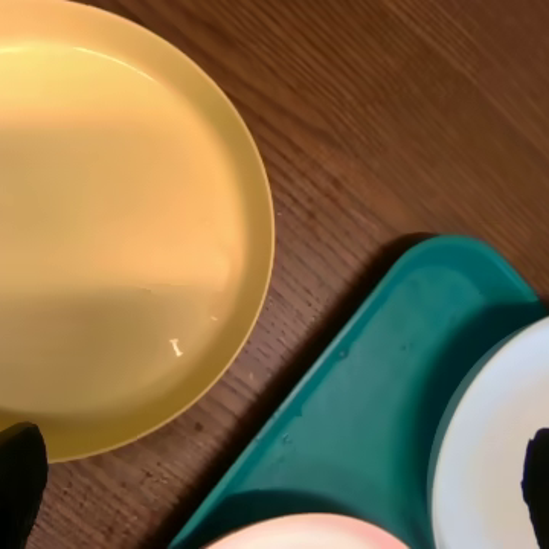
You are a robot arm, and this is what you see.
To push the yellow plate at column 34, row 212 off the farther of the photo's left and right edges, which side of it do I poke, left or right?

left

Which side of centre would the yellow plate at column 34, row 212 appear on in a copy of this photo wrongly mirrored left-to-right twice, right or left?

left

